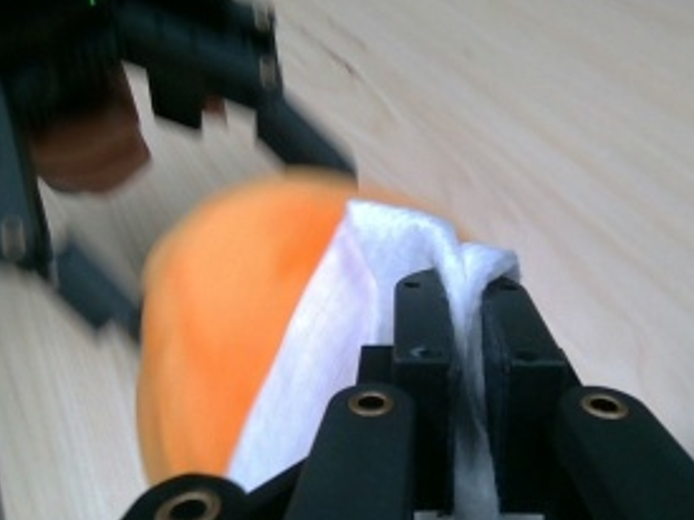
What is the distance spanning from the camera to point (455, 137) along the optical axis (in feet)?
1.105

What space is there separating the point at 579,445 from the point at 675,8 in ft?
1.560

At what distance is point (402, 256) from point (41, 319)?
0.755ft

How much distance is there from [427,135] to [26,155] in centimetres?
23.5

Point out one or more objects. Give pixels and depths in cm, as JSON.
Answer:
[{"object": "white tissue wipe", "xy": [372, 301], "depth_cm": 11.5}]

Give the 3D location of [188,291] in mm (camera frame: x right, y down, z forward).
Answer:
(-34, 7, 122)

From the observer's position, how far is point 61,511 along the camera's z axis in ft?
0.708

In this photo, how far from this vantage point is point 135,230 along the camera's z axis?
1.037ft

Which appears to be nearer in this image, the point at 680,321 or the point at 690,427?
the point at 690,427

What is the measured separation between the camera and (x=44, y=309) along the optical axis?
0.936 feet

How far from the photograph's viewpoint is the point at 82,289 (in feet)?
0.480

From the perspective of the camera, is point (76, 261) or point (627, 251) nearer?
point (76, 261)

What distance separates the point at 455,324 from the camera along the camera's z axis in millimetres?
95

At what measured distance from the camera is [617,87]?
35.3 centimetres

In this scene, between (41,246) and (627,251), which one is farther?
(627,251)

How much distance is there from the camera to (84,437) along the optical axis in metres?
0.235

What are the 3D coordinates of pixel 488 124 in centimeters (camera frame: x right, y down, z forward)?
(9.0, -8.5, 34.2)

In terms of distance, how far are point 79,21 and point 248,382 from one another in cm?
13.2
